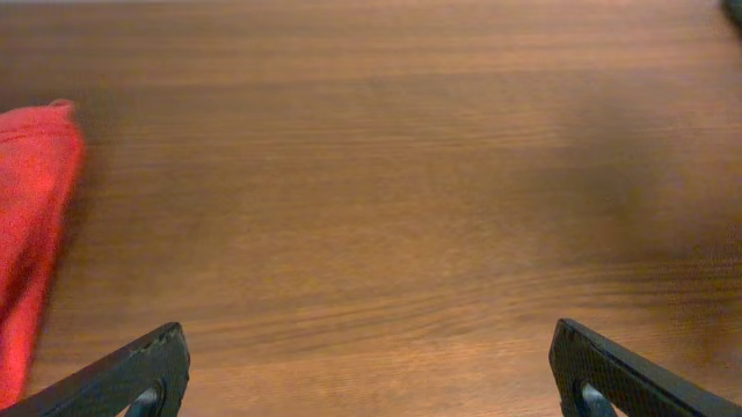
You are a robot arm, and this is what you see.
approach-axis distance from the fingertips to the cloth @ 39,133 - 22.0cm
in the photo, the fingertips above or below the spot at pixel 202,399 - above
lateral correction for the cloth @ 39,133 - left
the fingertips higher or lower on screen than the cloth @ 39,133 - lower
